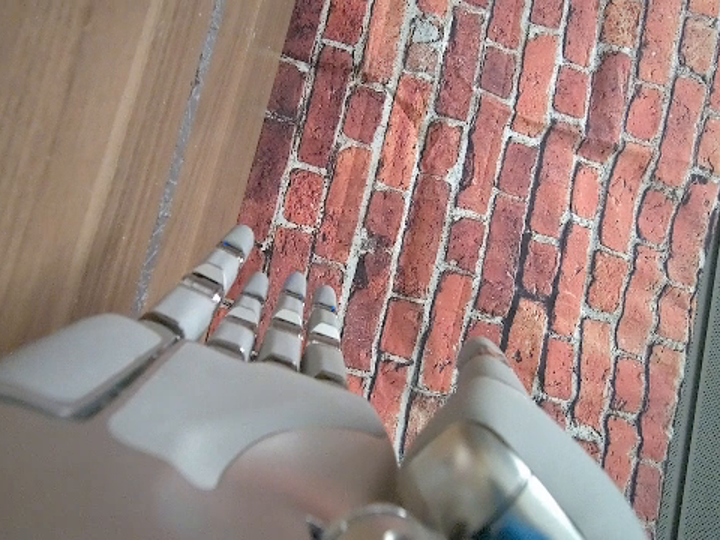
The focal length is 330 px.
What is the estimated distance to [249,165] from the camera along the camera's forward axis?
50.1 cm

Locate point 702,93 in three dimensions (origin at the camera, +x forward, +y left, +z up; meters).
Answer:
(0.673, -0.603, 0.287)

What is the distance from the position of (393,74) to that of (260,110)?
0.24m

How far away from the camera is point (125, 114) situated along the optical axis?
0.572ft

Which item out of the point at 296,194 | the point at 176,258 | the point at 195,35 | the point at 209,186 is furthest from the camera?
the point at 296,194

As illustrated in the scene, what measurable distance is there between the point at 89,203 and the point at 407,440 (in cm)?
54.2

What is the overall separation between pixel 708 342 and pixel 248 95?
162.6 cm

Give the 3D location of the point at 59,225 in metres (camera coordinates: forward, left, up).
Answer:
(0.143, 0.142, 0.019)

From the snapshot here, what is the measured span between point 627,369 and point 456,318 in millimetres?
325

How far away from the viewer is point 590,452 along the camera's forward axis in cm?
60.2

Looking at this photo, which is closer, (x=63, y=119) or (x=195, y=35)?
(x=63, y=119)

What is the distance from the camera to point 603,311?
0.63m

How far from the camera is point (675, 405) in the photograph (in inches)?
25.74

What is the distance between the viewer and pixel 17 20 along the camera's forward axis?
10.5 cm

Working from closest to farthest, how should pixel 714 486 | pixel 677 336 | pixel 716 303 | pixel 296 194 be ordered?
pixel 296 194
pixel 677 336
pixel 714 486
pixel 716 303

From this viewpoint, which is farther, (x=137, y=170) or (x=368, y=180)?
(x=368, y=180)

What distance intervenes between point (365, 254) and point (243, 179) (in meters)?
0.22

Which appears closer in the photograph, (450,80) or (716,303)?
(450,80)

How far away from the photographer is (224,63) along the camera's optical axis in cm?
30.2

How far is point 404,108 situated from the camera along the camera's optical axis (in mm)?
583

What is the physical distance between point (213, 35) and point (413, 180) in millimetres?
380

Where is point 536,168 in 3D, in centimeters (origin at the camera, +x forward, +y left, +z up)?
(62.0, -30.1, 16.1)

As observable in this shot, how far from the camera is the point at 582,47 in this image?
2.150 feet
